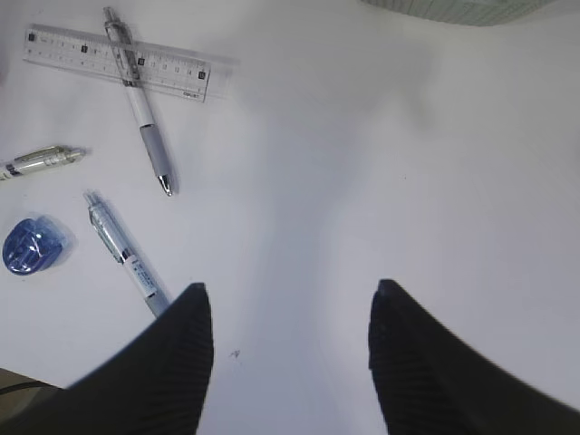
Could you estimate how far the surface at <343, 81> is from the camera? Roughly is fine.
13 in.

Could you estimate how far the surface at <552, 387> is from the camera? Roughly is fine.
13 in.

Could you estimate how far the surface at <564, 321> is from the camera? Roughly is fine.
12 in.

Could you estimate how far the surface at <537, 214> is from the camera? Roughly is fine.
12 in.

